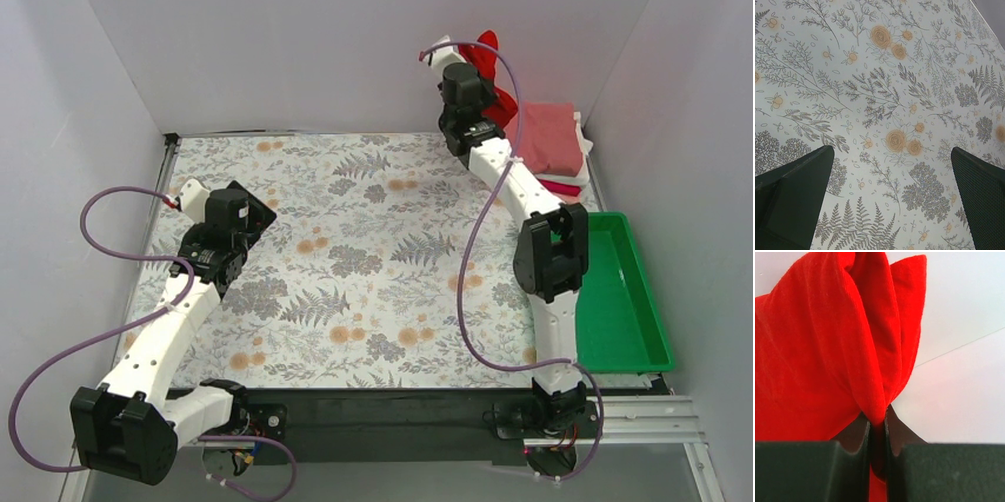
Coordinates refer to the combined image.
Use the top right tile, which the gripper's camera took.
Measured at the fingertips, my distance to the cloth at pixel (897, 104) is 22.1 centimeters.
